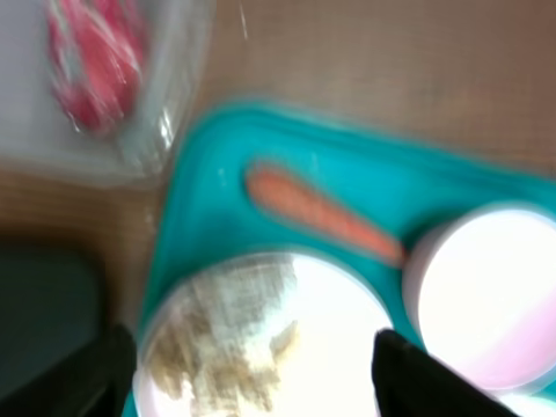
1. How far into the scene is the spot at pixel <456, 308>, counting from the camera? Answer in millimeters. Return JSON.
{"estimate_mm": 275}
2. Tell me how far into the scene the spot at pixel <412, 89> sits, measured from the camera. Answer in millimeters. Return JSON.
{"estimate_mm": 279}
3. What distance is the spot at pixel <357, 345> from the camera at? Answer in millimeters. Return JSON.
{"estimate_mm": 283}
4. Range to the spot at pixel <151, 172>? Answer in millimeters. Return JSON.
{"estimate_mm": 252}
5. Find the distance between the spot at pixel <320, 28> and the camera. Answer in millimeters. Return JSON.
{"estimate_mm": 263}
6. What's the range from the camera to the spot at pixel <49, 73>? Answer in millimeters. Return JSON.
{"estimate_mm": 235}
